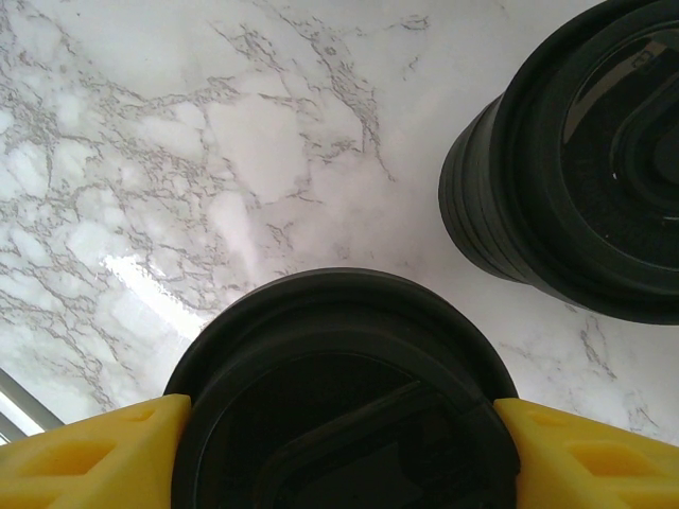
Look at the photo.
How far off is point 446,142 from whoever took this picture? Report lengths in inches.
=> 8.2 inches, roughly.
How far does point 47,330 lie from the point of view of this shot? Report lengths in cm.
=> 21.6 centimeters, roughly.
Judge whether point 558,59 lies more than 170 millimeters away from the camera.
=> No
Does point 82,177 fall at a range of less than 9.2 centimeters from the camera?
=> No
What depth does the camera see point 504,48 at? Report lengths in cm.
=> Close to 20.6 centimeters.
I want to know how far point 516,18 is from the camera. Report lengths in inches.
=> 8.1 inches from the camera.
